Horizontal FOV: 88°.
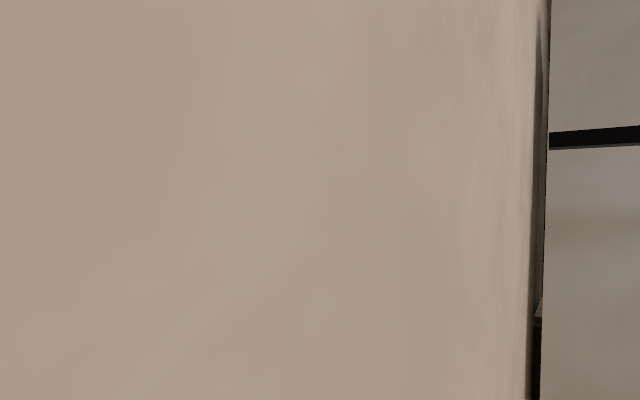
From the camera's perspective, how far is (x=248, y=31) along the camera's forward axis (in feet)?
0.354

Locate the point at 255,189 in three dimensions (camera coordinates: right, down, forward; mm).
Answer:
(-22, -4, 112)

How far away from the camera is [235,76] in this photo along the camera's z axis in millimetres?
104

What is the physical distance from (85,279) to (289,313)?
0.239 feet

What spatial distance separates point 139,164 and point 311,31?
0.090 metres

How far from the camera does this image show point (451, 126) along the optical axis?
0.316 meters

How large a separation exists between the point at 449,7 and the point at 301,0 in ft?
0.766

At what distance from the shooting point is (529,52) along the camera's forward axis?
1.110m

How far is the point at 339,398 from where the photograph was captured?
159 millimetres

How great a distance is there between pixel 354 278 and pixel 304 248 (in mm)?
46

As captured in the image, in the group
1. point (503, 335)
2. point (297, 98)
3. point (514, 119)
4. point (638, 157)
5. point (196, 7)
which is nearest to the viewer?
point (196, 7)

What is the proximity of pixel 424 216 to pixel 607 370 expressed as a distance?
1.367 m

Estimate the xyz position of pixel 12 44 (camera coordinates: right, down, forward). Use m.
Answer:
(-0.057, -0.029, 0.061)

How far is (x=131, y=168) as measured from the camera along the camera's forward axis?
7.9 cm

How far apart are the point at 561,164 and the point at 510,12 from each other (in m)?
0.865

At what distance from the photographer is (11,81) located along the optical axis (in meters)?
0.061

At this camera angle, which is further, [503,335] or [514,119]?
[514,119]

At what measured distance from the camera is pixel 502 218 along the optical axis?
63.5 centimetres

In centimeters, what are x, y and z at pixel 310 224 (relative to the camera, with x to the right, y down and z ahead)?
(-0.4, 1.0, 13.7)

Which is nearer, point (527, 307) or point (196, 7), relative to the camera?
point (196, 7)

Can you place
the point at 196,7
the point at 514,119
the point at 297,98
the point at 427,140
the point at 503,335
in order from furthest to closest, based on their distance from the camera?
the point at 514,119 > the point at 503,335 > the point at 427,140 > the point at 297,98 > the point at 196,7

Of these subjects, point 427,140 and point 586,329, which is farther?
point 586,329

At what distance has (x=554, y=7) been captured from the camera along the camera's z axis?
1.387m
